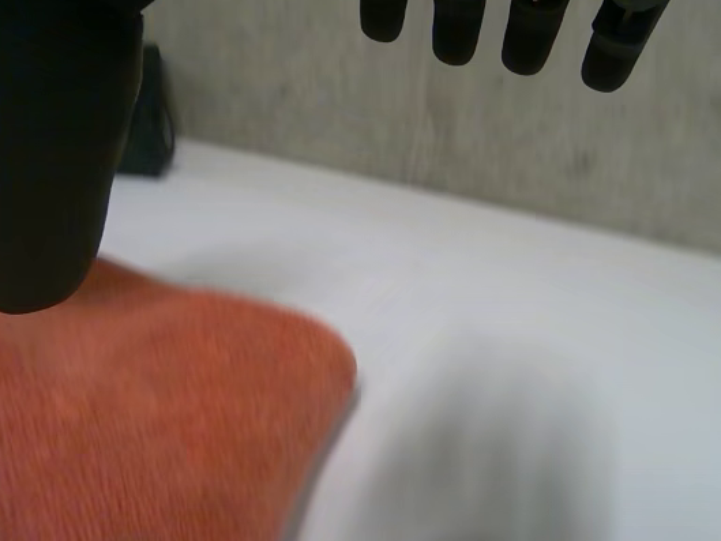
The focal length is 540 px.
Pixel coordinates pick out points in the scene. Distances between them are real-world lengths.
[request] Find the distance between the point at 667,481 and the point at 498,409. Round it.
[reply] Approximately 8 cm.
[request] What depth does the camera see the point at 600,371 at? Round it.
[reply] Approximately 34 cm.
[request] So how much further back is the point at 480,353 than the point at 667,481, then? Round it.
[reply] Approximately 9 cm.
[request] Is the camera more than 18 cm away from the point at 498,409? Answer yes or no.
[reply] Yes.
